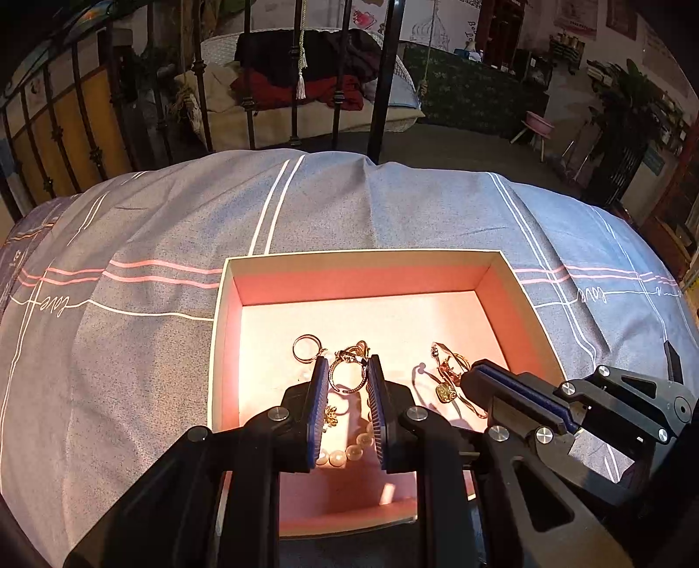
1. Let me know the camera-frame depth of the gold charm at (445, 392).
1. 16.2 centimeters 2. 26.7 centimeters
1.
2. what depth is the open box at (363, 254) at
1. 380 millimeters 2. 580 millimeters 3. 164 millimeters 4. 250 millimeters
3.
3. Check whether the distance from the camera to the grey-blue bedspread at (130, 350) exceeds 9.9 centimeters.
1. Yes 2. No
1.
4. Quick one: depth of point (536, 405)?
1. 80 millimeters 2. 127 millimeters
1.
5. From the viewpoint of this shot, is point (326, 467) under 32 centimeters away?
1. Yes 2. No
1.
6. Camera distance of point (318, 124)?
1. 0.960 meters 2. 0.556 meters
1.
